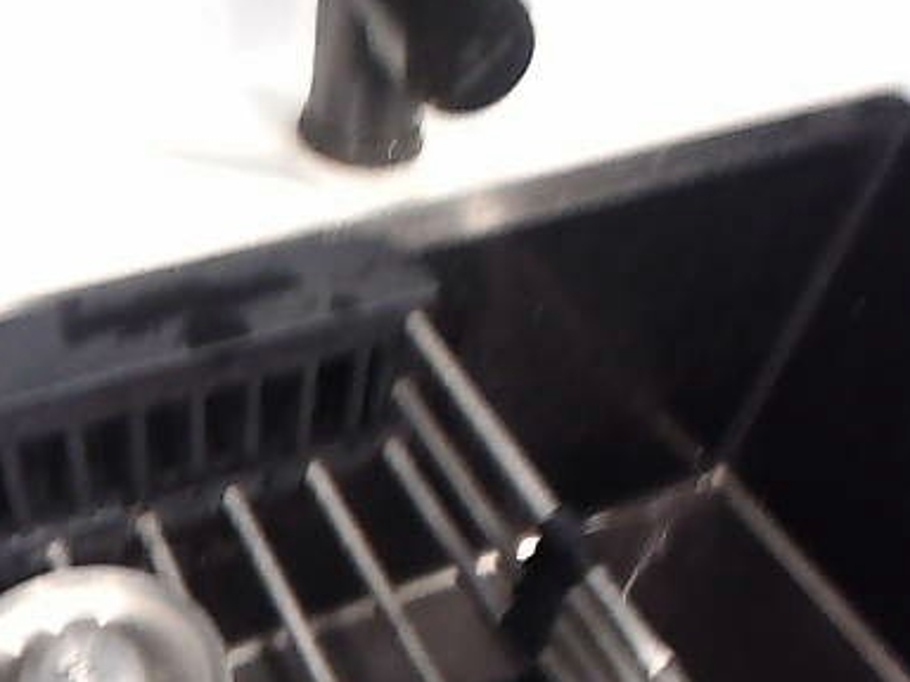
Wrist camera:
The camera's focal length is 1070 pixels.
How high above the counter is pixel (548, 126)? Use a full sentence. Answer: Relative to the counter, the height of pixel (548, 126) is 0.0 centimetres.
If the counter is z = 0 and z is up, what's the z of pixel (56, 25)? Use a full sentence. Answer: Measured up from the counter, pixel (56, 25) is at 2.9 centimetres.
